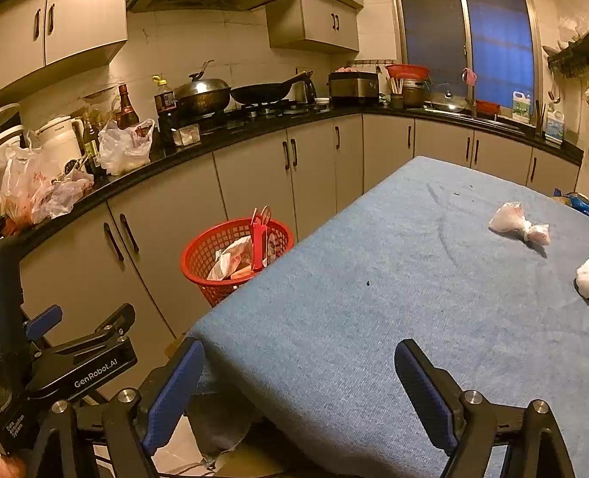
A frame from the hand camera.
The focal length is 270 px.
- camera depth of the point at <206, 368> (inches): 9.2
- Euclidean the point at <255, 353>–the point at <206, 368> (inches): 3.0
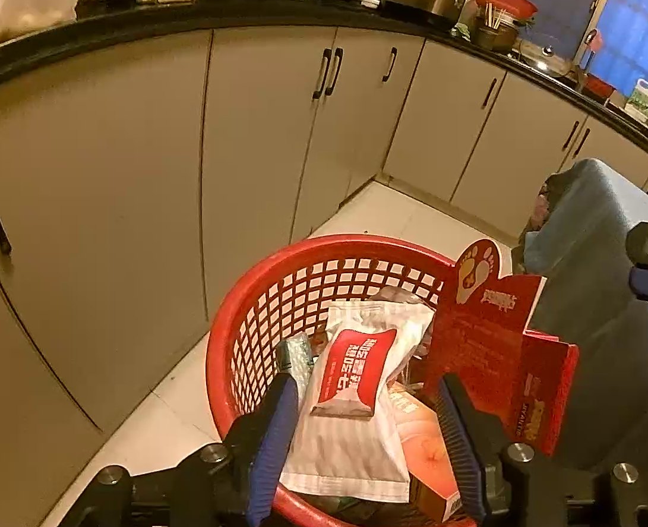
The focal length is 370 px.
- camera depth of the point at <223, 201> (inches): 28.7
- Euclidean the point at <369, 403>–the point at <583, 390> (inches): 7.7
